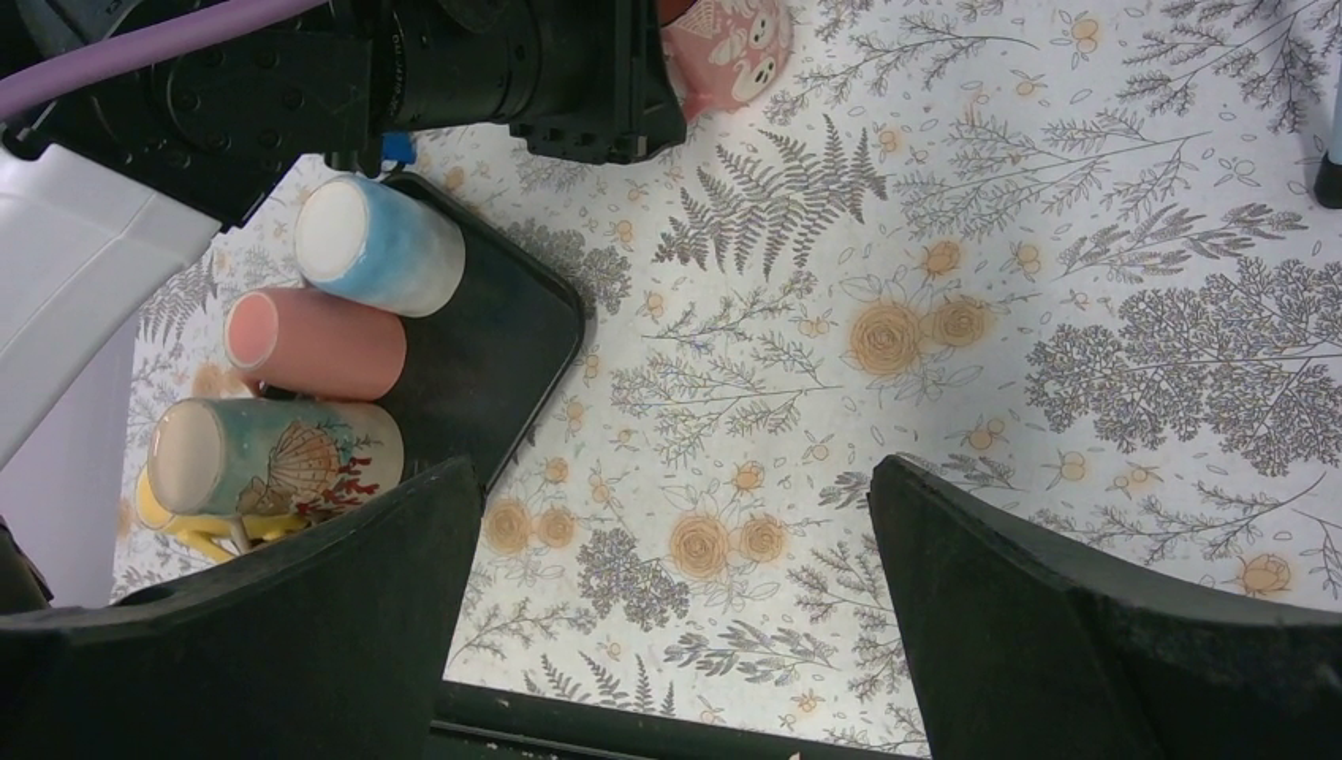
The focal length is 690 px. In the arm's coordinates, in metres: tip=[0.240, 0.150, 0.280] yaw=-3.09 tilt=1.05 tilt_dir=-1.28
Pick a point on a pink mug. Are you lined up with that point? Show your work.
Pink mug: pixel (728, 40)
Spot straight below the gripper: (866, 474)
Offset right in the image ≈ -0.055 m
Offset up in the image ≈ 0.244 m
Image right, in the arm's axes = (cos(yaw), sin(yaw)) = (cos(-3.09), sin(-3.09)) = (-0.999, -0.052)
Image up, in the arm's axes = (-sin(yaw), cos(yaw)) = (0.052, -0.999)
Move = offset right × image right + offset up × image up = -0.055 × (-0.999, -0.052) + 0.244 × (0.052, -0.999) = (0.068, -0.241) m
Goal = tip + move = (0.240, 0.150) + (0.068, -0.241) = (0.308, -0.091) m
Length of the move = √(0.068² + (-0.241)²) = 0.250 m
Lined up (within 0.02 m)? 0.250 ≥ 0.02, so no
